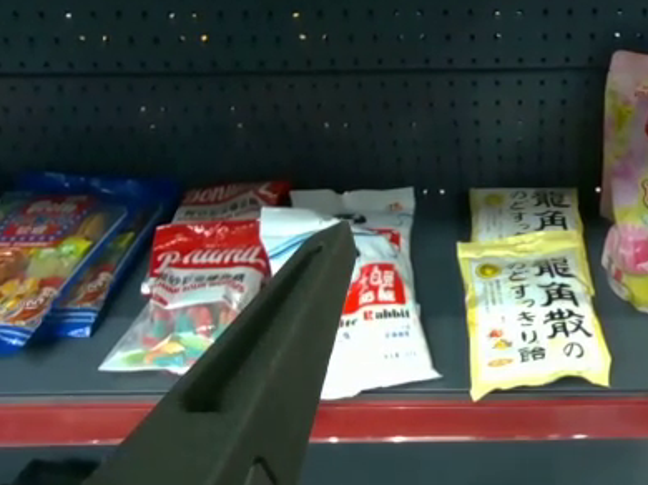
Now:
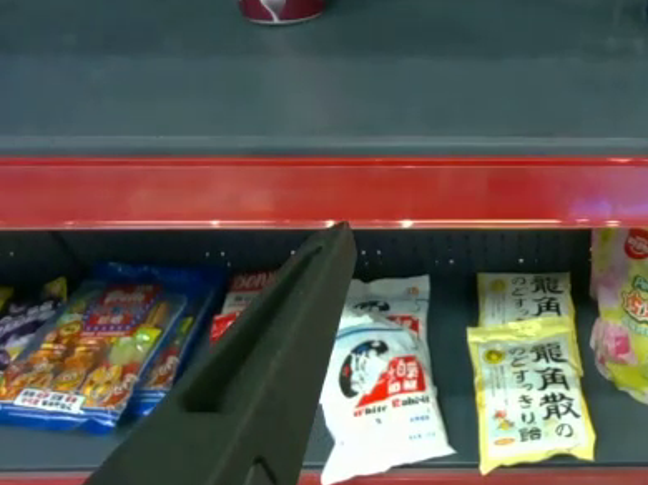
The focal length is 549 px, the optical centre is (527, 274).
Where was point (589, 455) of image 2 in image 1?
[603, 380]
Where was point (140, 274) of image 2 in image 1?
[75, 185]
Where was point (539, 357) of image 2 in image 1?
[542, 272]
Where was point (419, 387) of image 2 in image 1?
[397, 299]
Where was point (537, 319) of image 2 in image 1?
[539, 233]
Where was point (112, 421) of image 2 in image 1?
[20, 339]
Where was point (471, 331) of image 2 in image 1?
[461, 246]
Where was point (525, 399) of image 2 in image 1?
[526, 316]
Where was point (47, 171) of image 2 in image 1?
out of view
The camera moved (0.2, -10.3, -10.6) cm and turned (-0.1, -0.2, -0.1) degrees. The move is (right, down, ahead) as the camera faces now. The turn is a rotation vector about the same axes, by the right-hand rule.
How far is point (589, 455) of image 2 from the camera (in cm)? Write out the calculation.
In image 1: (603, 380)
Lens distortion: small
Without the rotation = (603, 380) rotated by (0.1, 0.2, 0.1) degrees = (605, 379)
Parallax in y = 379 - 455 = -76 px
Pixels from centre = 379 - 274 = 105 px
Depth = (focal length × move down - pixels from centre × move ahead) / parallax = (549 × (-10.3) - 105 × (-10.6)) / (-76) = (-5654.7 - (-1113)) / (-76) = -4541.7 / (-76) = 59.8 cm
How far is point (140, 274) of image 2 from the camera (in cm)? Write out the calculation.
In image 1: (75, 185)
Lens distortion: small
Without the rotation = (75, 185) rotated by (0.1, 0.2, 0.1) degrees = (78, 183)
Parallax in y = 183 - 274 = -91 px
Pixels from centre = 183 - 274 = -91 px
Depth = (focal length × move down - pixels from centre × move ahead) / parallax = (549 × (-10.3) - (-91) × (-10.6)) / (-91) = (-5654.7 - 964.6) / (-91) = -6619.3 / (-91) = 72.7 cm
